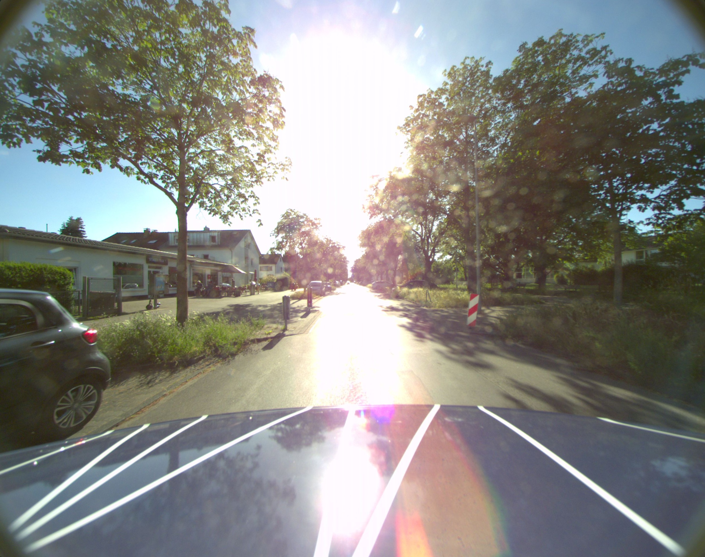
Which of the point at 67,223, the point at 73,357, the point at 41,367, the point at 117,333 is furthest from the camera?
the point at 67,223

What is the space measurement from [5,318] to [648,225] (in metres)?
13.2

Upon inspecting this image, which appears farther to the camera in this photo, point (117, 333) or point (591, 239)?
point (591, 239)

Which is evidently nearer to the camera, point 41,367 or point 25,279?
point 41,367

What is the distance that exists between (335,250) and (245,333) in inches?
1626

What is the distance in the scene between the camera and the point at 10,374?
2.16 meters

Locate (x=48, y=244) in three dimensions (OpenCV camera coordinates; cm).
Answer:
(-1454, -177, 1177)

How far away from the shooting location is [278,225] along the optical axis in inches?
893

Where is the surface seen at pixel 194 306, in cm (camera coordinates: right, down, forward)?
(-963, 152, 1499)

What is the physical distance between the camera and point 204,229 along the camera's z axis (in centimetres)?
3953

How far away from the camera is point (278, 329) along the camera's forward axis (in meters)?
8.32

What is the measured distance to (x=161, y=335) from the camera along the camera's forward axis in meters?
5.11

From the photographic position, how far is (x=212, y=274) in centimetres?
2644

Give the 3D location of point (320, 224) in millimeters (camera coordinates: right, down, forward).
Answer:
(-2971, -5052, 21978)

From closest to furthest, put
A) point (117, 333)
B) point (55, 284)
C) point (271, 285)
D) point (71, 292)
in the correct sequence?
point (117, 333)
point (55, 284)
point (71, 292)
point (271, 285)

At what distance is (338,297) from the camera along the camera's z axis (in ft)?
80.1

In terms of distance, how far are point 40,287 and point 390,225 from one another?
2138cm

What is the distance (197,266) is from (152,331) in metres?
21.4

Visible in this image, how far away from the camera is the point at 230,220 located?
9.36m

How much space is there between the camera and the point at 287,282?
3676 centimetres

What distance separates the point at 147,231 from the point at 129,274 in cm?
2860

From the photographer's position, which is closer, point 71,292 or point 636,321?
point 636,321

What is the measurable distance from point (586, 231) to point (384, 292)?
20021mm
